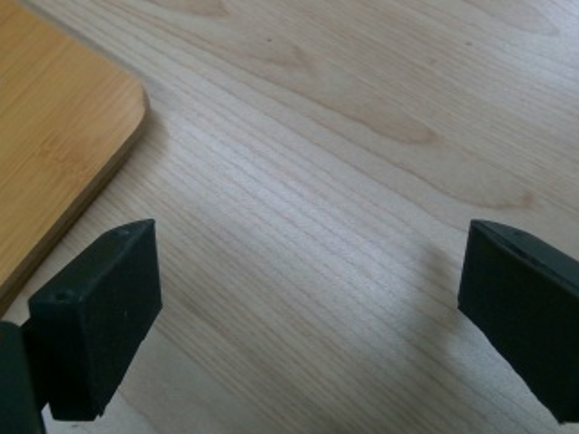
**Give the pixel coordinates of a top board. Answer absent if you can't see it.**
<11, 127>

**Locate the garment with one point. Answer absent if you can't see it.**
absent

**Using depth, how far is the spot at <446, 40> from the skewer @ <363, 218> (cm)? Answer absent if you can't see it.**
absent

